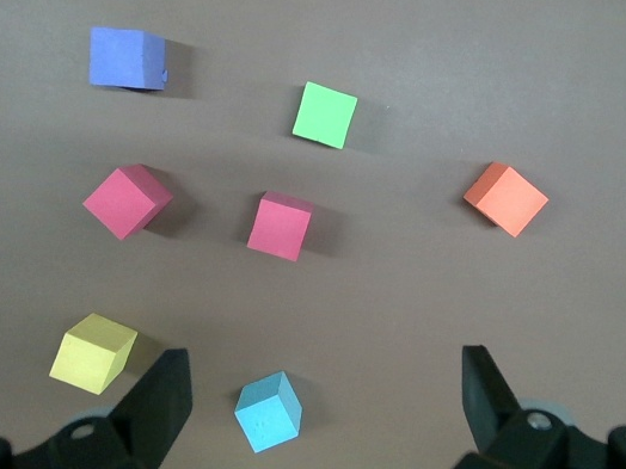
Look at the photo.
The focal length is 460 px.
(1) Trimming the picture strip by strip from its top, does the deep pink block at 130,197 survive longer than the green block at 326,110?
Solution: yes
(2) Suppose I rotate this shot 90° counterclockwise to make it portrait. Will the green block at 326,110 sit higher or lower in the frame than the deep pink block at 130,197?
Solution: higher
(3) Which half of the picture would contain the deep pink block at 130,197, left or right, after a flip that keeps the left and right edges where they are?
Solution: left
